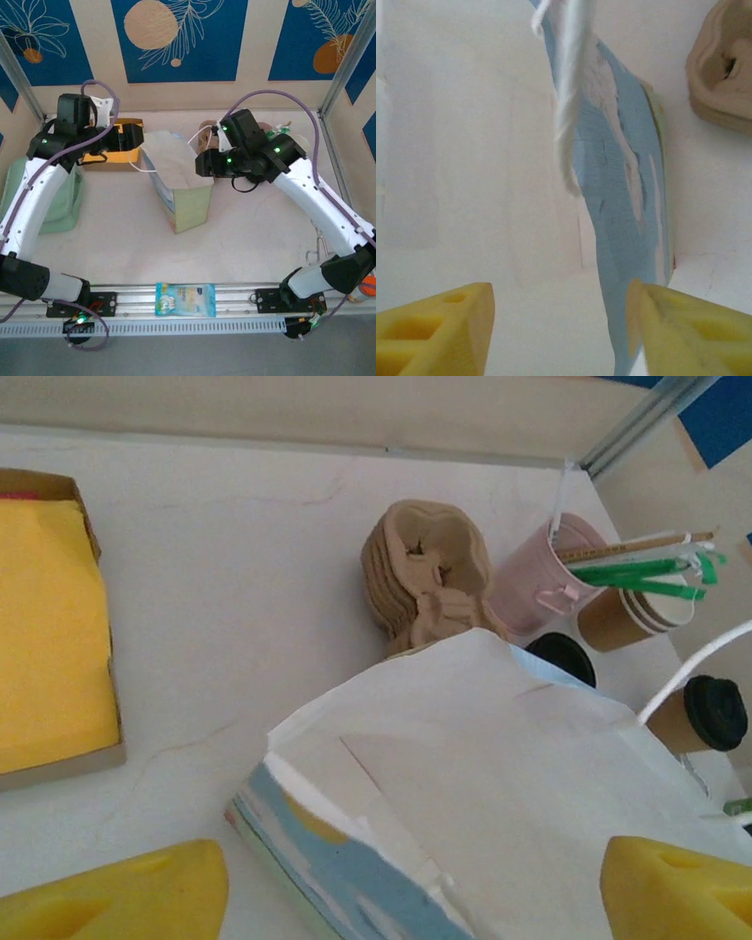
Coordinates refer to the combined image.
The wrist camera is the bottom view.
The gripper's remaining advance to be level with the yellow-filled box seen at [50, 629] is 9.9 inches.
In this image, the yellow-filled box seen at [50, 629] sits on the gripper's left.
